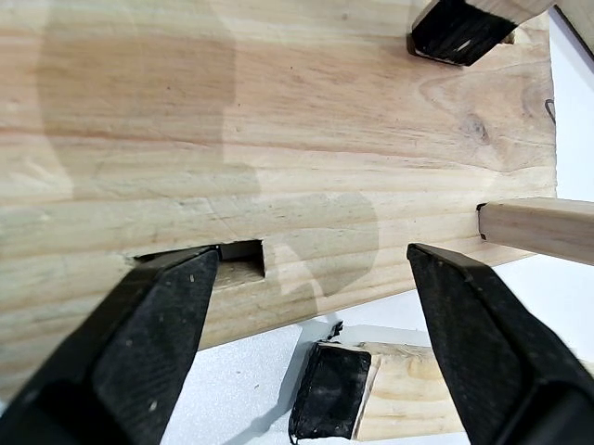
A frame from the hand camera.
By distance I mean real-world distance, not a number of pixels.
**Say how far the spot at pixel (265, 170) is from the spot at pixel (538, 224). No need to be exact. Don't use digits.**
twelve centimetres

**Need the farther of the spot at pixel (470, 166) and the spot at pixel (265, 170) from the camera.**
the spot at pixel (470, 166)

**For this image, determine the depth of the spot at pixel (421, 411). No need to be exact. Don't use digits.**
twelve centimetres

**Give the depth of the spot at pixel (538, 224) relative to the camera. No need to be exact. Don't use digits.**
thirteen centimetres

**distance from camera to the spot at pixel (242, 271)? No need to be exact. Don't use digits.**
eleven centimetres

